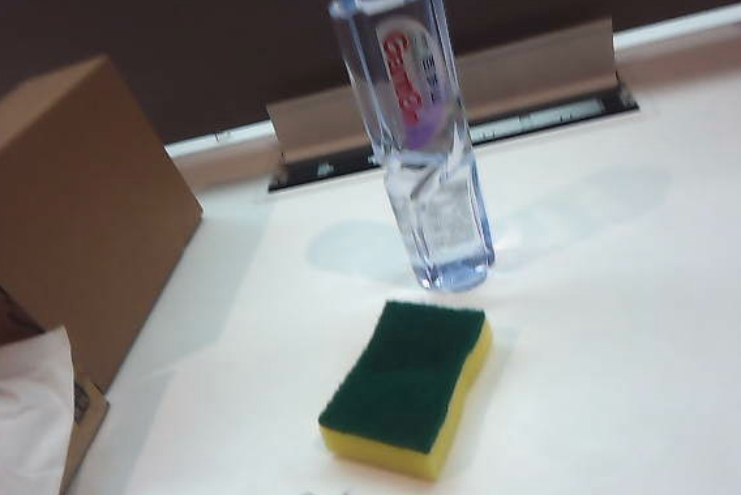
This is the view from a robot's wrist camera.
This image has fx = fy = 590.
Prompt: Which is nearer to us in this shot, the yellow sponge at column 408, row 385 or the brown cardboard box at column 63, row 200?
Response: the yellow sponge

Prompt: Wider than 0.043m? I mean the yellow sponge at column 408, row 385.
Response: yes

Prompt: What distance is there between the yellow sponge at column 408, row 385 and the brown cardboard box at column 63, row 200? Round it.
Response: ~29cm

